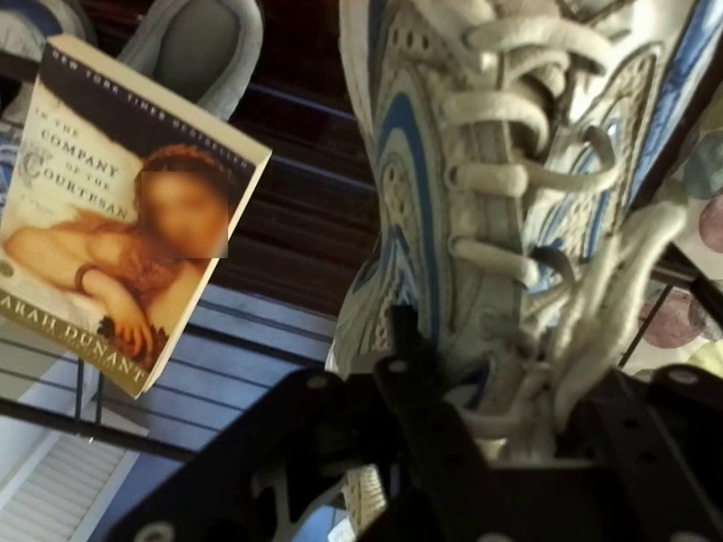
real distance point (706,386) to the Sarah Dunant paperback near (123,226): 0.33m
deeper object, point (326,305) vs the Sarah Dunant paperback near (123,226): Point (326,305)
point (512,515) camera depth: 0.07m
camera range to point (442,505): 0.08m
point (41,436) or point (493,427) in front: Point (493,427)
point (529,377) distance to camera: 0.12m
